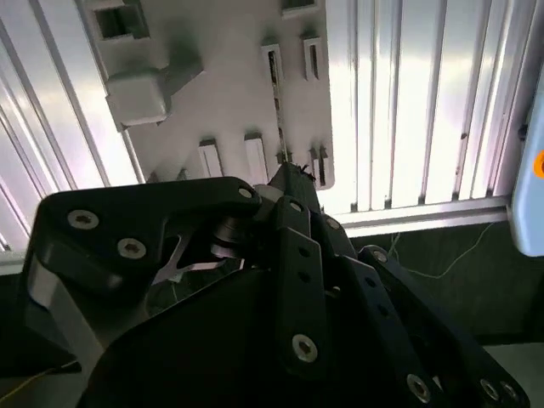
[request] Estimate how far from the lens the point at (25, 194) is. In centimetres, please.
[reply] It's roughly 38.3 centimetres from the lens.
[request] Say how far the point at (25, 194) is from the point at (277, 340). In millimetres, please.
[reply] Roughly 430 millimetres in a straight line.
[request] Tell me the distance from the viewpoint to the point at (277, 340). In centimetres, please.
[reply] The depth is 6.2 centimetres.
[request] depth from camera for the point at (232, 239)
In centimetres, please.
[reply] Depth: 11.0 centimetres.
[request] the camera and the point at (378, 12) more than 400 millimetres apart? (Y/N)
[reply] N
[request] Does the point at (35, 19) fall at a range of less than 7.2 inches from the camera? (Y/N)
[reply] N
